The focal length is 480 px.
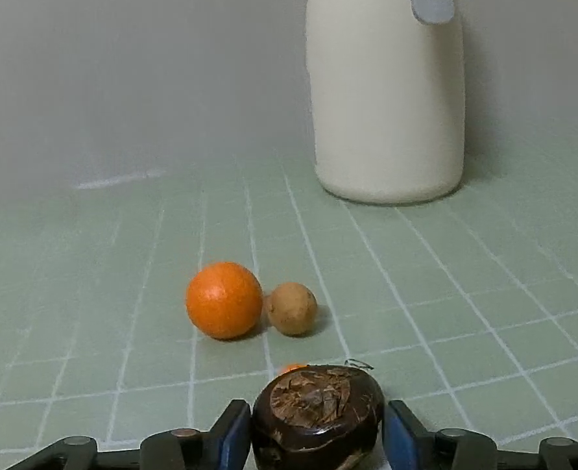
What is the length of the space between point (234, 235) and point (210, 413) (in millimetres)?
183

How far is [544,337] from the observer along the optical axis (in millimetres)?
218

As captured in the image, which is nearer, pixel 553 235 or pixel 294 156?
pixel 553 235

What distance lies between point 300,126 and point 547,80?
0.291m

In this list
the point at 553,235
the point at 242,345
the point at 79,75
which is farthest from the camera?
the point at 79,75

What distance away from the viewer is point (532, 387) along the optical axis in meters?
0.189

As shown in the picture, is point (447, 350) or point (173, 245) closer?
point (447, 350)

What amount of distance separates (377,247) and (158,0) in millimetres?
320

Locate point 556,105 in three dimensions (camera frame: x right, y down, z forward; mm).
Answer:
(308, -160, 494)

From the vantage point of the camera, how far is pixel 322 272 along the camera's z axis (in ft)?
0.987

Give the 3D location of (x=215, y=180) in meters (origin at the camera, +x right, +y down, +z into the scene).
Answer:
(-0.075, -0.056, 0.491)

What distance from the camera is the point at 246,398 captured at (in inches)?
8.17

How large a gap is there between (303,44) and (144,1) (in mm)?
162

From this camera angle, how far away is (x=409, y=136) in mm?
358

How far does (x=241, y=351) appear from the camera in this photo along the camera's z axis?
238 millimetres

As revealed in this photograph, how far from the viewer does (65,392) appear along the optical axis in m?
0.220

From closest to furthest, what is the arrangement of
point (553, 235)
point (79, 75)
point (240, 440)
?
point (240, 440) < point (553, 235) < point (79, 75)

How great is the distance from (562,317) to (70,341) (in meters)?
0.280

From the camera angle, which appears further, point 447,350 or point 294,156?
point 294,156

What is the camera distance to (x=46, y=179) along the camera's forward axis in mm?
480

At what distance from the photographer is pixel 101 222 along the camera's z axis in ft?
1.389

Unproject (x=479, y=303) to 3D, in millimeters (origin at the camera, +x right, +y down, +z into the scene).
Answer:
(105, 36, 252)

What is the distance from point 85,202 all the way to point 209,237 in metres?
0.195
